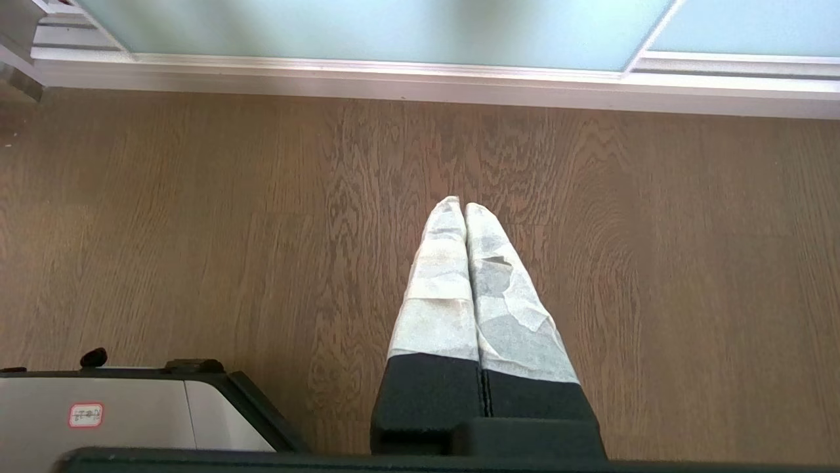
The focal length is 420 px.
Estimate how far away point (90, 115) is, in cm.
76.1
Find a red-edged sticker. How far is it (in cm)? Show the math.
Position in the image: (86, 415)
Edges: (68, 415), (102, 415)
Apparent span = 102 − 68 = 34 px
Actual span ≈ 3.3 cm
Distance from the camera = focal length × actual span / apparent span = 420 × 3.3 / 34 = 40.8 cm
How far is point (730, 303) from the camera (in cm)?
69.5
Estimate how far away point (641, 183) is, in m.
0.735
